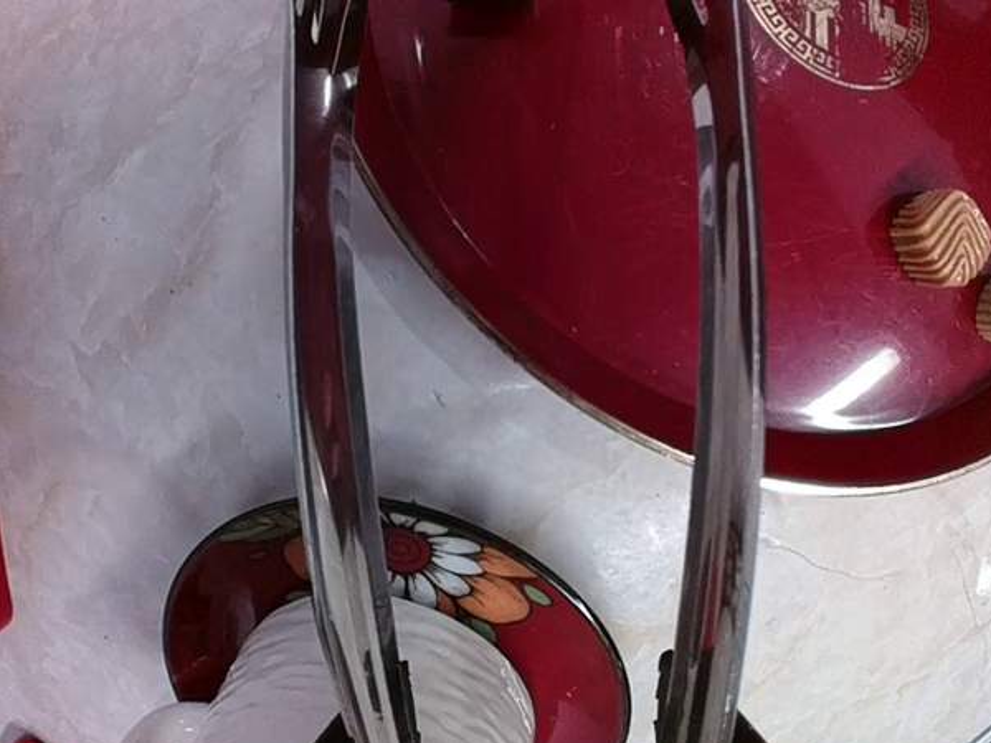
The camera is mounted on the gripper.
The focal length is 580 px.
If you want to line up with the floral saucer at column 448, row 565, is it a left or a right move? left
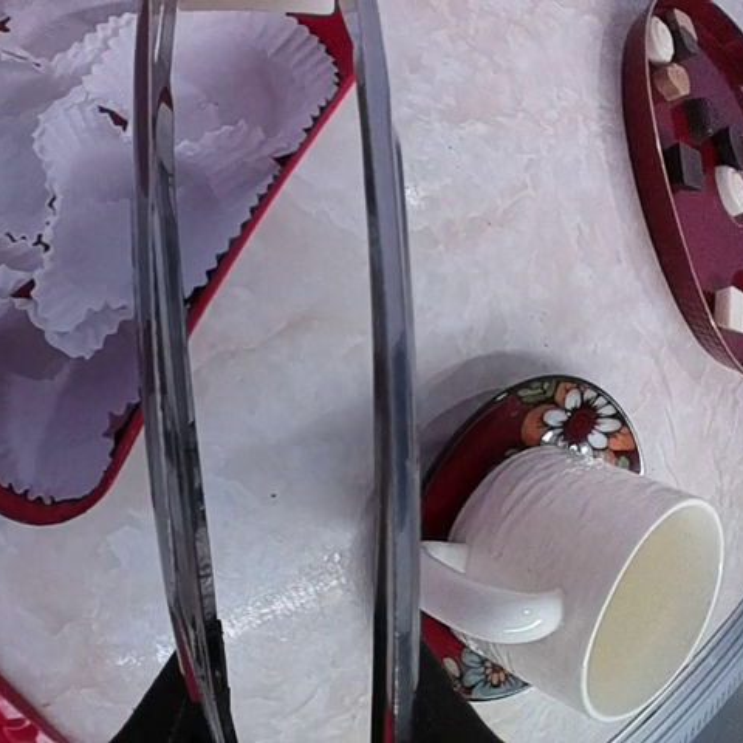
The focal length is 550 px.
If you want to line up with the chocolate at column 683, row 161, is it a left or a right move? right
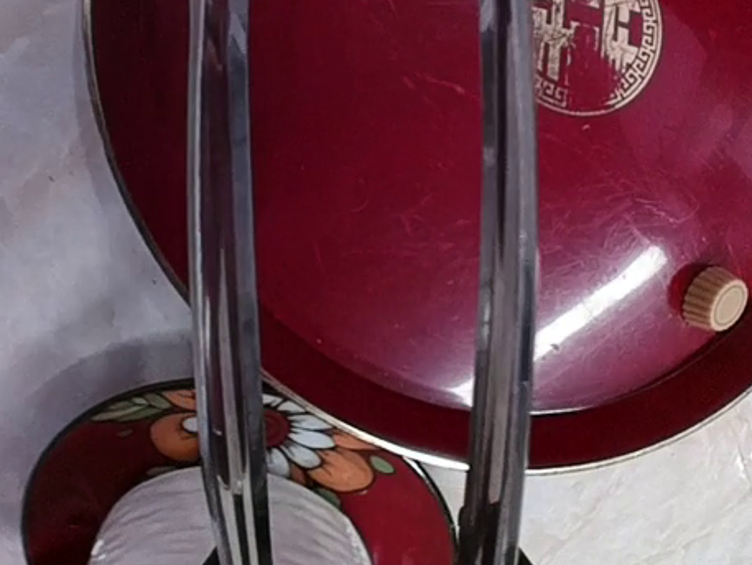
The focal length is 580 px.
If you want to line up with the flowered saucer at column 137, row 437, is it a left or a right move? left
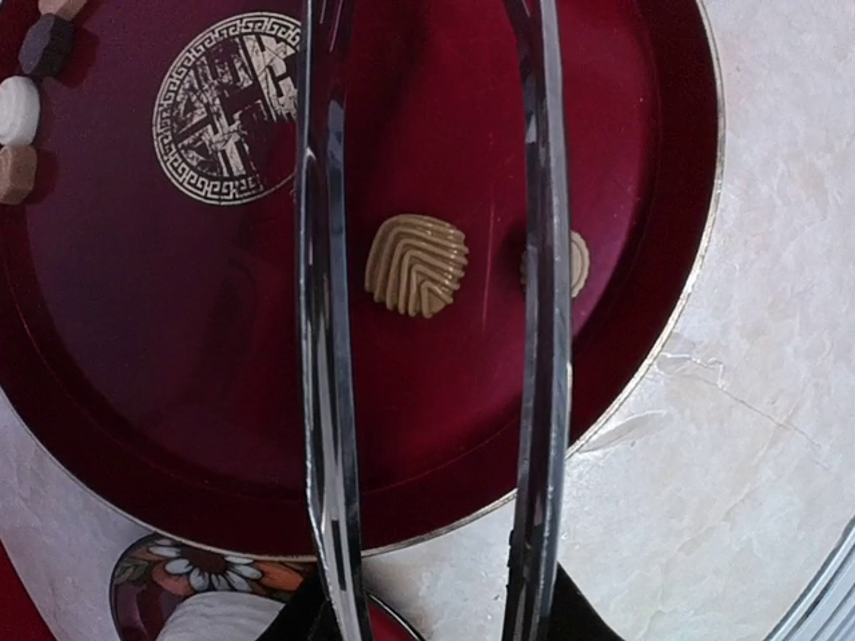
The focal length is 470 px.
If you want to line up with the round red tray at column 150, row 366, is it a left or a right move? left
